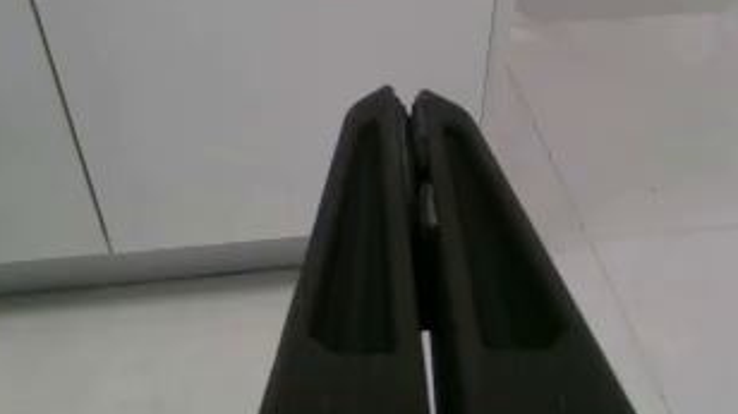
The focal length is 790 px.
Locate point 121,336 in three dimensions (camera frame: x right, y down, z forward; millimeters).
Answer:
(-275, 142, 876)

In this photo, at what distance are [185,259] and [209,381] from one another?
152 millimetres

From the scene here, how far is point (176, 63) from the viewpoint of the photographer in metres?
0.675

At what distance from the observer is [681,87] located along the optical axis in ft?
3.743

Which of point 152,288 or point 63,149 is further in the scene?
point 152,288

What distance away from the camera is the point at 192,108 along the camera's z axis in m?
0.711

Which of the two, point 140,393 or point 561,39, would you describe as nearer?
point 140,393

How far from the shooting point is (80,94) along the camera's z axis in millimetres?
687

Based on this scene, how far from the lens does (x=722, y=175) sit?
1.016m

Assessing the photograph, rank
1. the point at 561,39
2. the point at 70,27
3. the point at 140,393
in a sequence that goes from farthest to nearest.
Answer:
the point at 561,39, the point at 140,393, the point at 70,27

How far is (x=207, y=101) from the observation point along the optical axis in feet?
2.324

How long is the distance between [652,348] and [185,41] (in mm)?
567

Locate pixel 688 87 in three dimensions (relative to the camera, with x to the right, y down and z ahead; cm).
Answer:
(46.4, -17.5, 114.1)

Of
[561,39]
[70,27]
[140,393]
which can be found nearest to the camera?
[70,27]

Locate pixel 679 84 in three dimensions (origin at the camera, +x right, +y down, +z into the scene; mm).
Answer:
(450, -179, 1141)

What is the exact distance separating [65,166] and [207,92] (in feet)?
0.534

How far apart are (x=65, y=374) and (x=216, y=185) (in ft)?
0.885

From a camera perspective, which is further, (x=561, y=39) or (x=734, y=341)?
(x=561, y=39)

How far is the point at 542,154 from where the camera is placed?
1050 millimetres

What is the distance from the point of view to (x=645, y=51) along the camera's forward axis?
1.200 meters

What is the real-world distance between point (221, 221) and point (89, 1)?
0.277 metres

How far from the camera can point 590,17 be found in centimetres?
128.6

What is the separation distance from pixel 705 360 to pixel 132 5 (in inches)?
25.97
